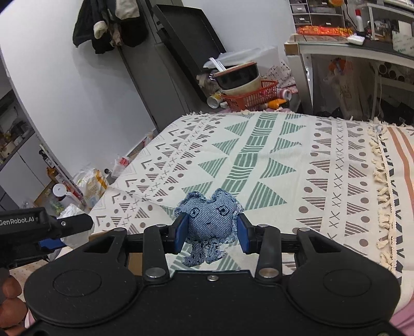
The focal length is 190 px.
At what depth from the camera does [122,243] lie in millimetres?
77

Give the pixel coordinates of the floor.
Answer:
(137,149)

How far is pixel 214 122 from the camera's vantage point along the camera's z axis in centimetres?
63.3

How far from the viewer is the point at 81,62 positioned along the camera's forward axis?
3.345 ft

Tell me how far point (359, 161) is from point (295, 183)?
0.533 ft

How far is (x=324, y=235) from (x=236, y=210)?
0.706ft

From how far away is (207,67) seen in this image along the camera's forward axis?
0.71m

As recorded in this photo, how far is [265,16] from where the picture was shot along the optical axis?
67.8 cm

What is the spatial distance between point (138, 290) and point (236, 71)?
0.64 meters

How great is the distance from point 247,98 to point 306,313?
64.6 cm

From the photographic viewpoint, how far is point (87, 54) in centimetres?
103.6

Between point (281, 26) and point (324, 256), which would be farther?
point (281, 26)

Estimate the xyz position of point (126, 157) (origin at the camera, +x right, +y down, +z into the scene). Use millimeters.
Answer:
(-686, -105, 1449)

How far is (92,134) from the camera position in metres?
1.25

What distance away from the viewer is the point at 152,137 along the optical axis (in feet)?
5.13

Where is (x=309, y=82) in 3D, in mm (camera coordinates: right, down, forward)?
(444, -405, 743)

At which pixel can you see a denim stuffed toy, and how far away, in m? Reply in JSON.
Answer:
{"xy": [209, 220], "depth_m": 0.134}

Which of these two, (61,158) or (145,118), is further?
(145,118)

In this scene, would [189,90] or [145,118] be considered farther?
[145,118]
